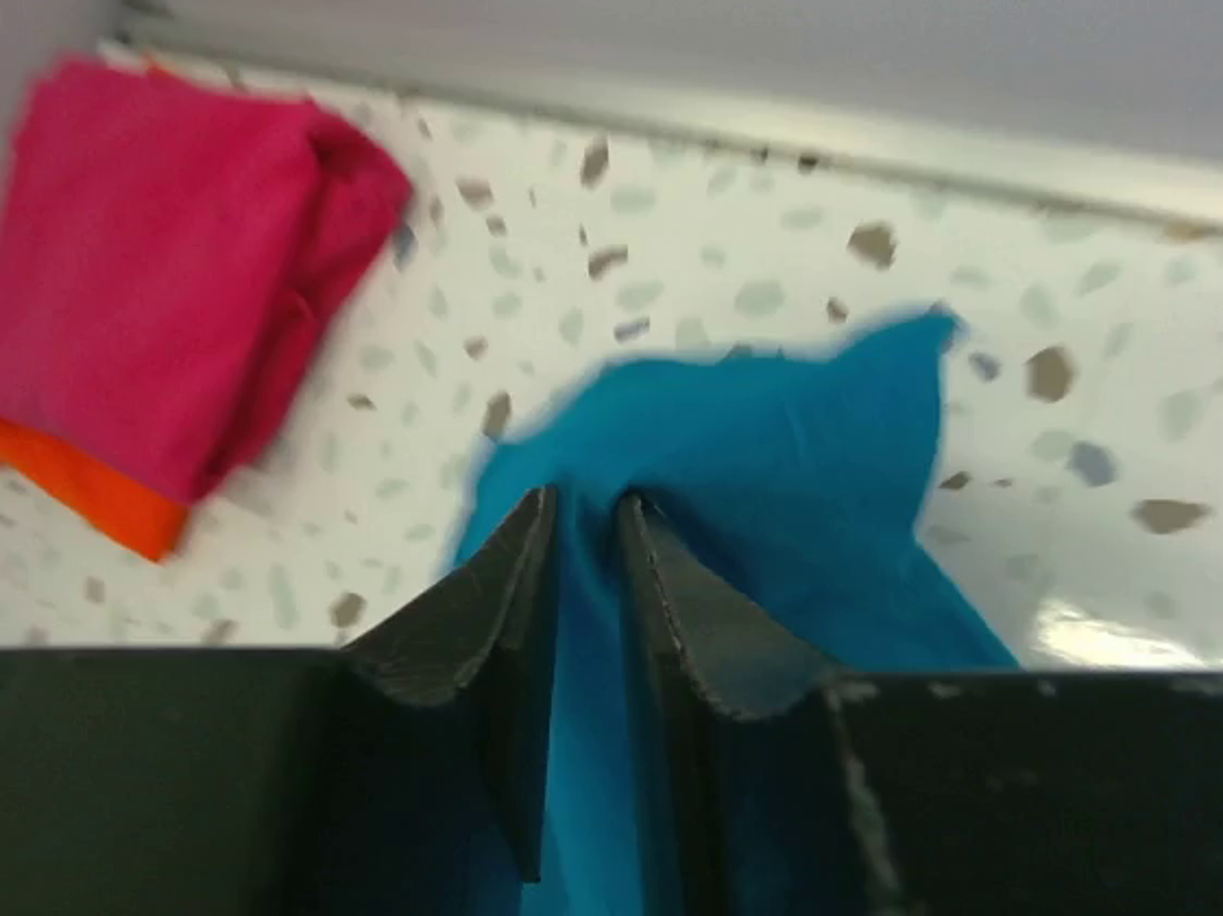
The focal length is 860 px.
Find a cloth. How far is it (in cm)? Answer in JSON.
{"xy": [186, 234], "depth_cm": 40.4}
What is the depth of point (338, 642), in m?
0.38
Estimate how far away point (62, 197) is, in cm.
44.9
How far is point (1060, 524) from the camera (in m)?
0.28
